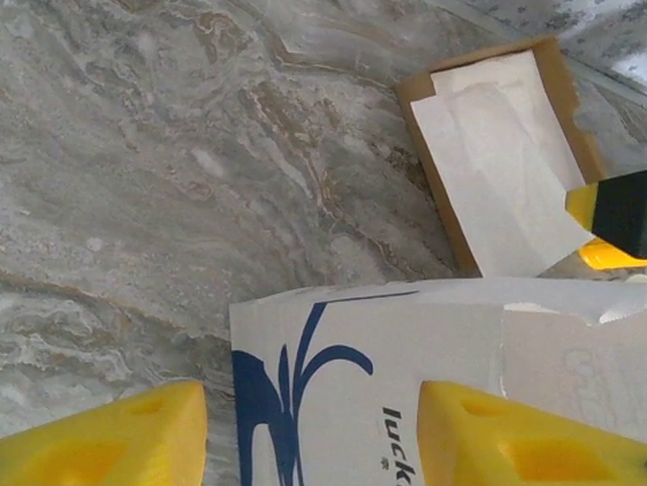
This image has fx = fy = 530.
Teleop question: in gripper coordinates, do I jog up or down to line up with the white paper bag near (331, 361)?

down

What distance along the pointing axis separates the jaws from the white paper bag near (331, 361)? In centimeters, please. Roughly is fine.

16 centimetres

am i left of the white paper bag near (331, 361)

yes

